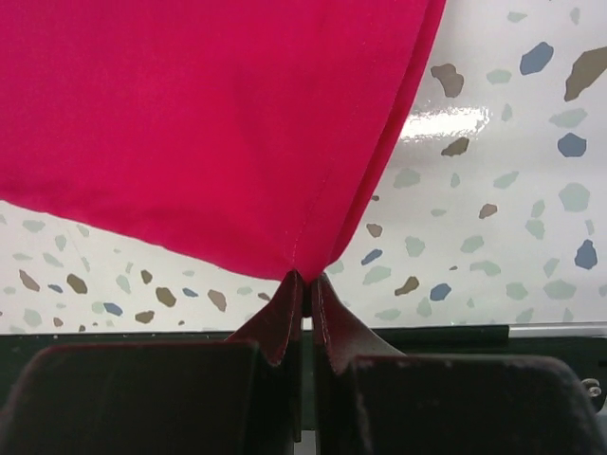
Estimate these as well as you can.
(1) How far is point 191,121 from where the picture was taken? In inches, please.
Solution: Approximately 7.6 in.
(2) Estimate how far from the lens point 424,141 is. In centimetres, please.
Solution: Approximately 20.3 cm.
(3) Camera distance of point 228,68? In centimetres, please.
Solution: Approximately 18.0 cm.
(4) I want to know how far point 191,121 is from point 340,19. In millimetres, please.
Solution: Approximately 88 mm.
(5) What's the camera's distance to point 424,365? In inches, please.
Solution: Approximately 1.3 in.
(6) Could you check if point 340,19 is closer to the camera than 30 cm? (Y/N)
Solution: Y.
